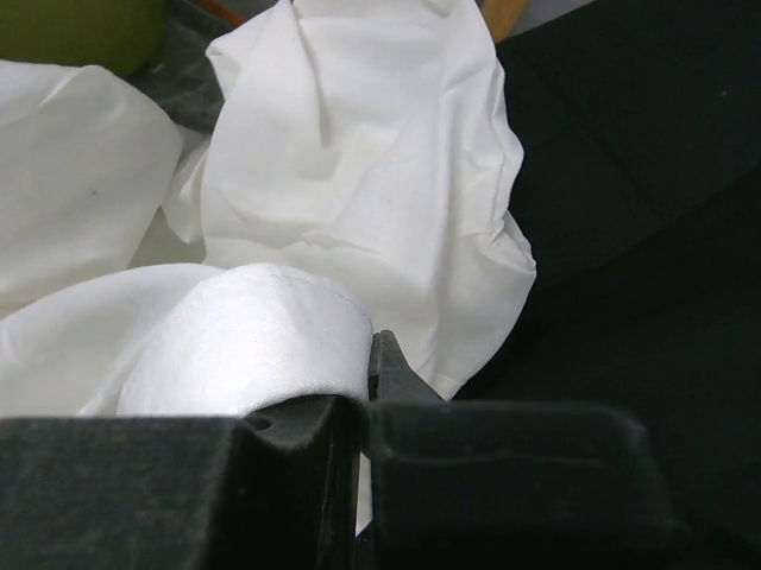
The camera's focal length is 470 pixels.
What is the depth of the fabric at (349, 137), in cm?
23.4
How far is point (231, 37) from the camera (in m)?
0.231
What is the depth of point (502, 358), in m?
0.263
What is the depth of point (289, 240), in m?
0.232
